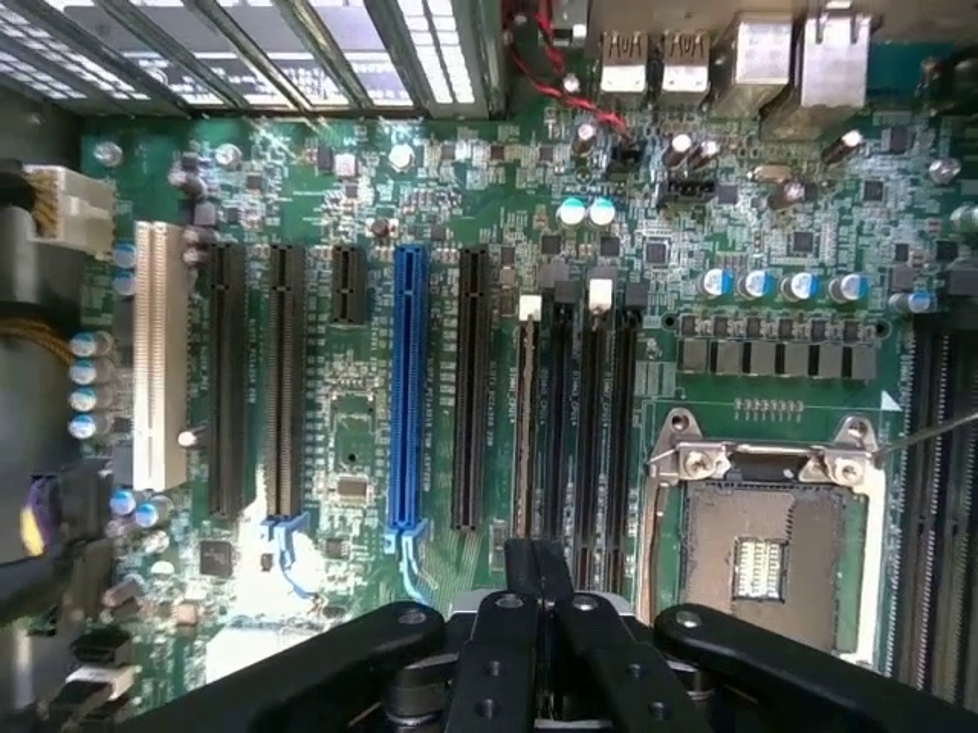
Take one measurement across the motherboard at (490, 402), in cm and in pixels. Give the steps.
Physical size ≈ 27.2 cm
Endpoints: (78, 415), (910, 389)
Size in pixels = √((910 − 78)² + (415 − 389)²) = 832 px
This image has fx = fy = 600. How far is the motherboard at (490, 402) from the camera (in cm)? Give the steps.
Distance = focal length × physical size ÷ size in pixels = 600 × 27.2 ÷ 832 = 19.6 cm
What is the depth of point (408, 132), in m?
0.195
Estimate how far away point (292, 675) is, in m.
0.084
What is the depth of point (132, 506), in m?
0.199
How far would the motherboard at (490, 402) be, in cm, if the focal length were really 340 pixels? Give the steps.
Distance = focal length × physical size ÷ size in pixels = 340 × 27.2 ÷ 832 = 11.1 cm
